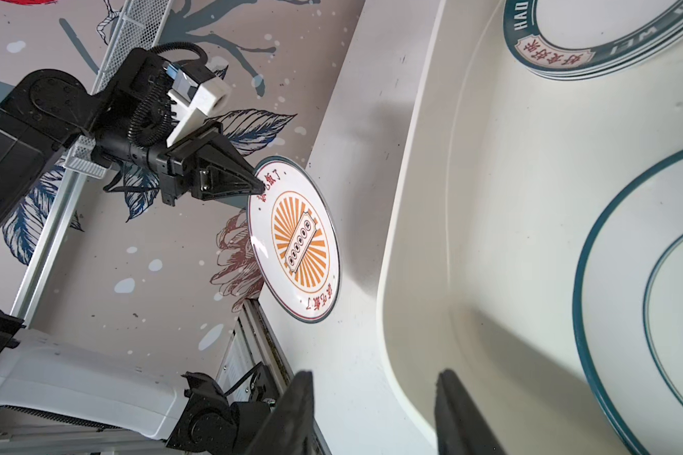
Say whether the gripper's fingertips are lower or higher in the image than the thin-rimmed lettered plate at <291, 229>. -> In the image, the gripper's fingertips appear lower than the thin-rimmed lettered plate at <291, 229>.
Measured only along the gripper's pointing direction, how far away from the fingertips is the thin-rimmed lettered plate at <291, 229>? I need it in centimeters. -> The along-axis distance from the fingertips to the thin-rimmed lettered plate at <291, 229> works out to 27.7 cm.
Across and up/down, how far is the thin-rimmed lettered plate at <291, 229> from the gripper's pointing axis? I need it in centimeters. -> To line the gripper up with the thin-rimmed lettered plate at <291, 229> in its own frame, it should move 9.1 cm left and 13.1 cm down.
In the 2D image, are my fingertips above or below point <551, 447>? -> In the 2D image, the fingertips are above point <551, 447>.
